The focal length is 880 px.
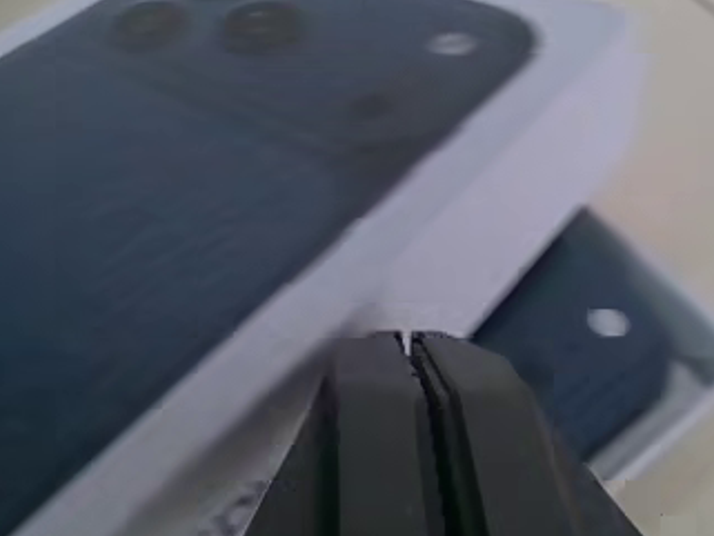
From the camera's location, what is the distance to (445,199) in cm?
10.9

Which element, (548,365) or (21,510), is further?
(548,365)

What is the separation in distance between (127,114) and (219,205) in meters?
0.028

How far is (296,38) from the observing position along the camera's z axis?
0.452ft

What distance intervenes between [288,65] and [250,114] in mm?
13

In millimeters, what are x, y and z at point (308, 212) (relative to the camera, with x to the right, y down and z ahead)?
(-6, -7, 108)

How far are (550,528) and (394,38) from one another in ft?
0.295

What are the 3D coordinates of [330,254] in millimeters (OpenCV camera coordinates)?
(-3, -2, 103)

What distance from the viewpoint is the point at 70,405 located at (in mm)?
90

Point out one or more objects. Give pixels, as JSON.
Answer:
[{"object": "white box", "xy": [701, 399]}, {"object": "phone", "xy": [586, 352]}]

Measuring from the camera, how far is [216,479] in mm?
91

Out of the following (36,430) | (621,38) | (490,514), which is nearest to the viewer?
(490,514)

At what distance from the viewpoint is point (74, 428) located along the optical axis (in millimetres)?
88

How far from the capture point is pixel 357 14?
141 mm

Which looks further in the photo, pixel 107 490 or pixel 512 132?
pixel 512 132

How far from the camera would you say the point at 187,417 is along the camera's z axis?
8.9cm

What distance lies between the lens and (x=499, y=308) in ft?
0.473
